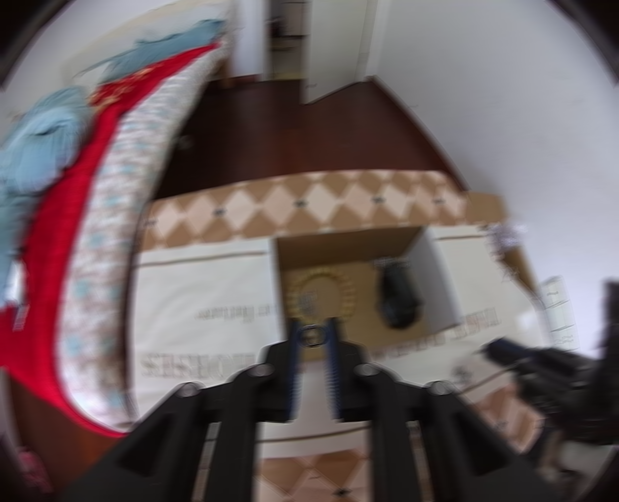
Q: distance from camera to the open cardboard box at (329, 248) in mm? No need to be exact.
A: 259 millimetres
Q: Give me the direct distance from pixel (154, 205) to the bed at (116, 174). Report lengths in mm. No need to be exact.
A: 167 millimetres
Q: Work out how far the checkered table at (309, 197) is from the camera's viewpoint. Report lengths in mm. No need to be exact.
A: 345 millimetres
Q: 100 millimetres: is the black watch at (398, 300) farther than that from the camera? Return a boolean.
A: true
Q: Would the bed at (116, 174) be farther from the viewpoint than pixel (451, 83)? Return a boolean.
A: false
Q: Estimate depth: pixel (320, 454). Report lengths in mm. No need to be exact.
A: 193 millimetres
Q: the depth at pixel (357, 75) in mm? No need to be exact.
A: 1554 millimetres
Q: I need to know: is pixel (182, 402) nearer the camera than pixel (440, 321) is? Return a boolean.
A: true
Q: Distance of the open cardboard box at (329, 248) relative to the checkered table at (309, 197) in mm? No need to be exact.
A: 119 millimetres
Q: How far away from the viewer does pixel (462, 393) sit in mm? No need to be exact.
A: 225 millimetres
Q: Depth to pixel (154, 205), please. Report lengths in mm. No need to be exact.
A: 329 millimetres
